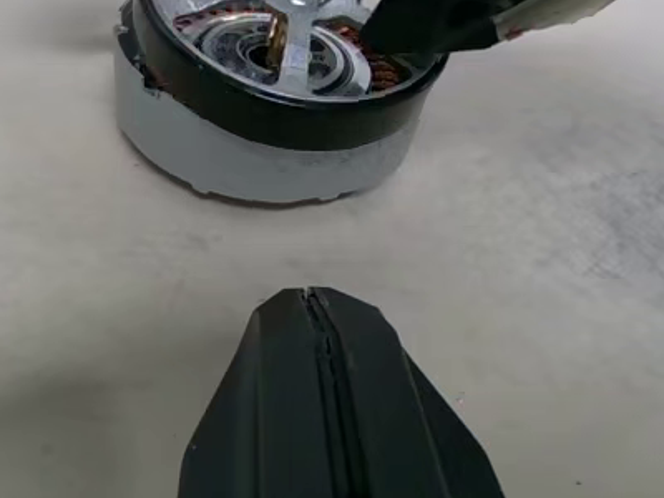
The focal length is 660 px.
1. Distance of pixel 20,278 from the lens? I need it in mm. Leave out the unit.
147
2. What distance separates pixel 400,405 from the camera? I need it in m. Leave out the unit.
0.069
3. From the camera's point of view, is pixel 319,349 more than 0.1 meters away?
nope
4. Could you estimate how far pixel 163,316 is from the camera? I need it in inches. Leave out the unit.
5.8
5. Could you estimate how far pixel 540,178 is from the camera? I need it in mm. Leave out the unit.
216
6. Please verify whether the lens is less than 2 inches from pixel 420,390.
nope
